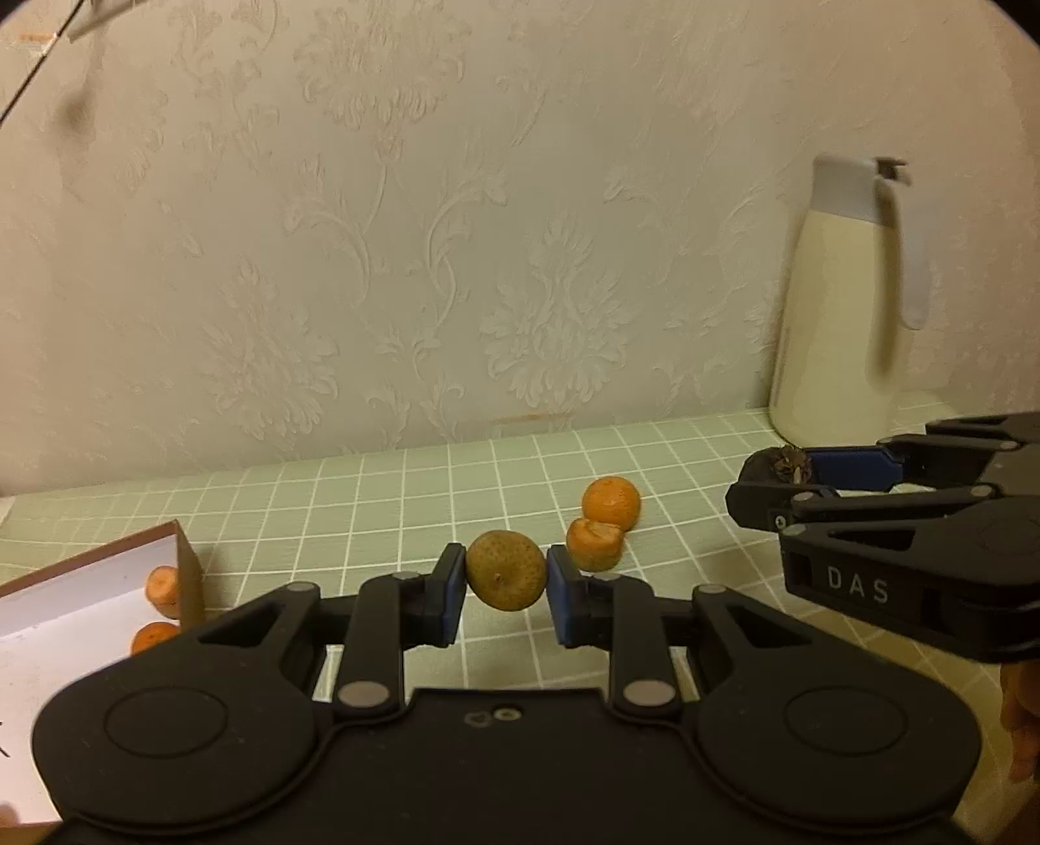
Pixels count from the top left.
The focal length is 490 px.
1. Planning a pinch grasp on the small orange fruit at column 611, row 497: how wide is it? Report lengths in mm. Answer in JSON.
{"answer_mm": 38}
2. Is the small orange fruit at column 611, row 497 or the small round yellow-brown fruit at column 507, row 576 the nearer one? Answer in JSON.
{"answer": "small round yellow-brown fruit"}
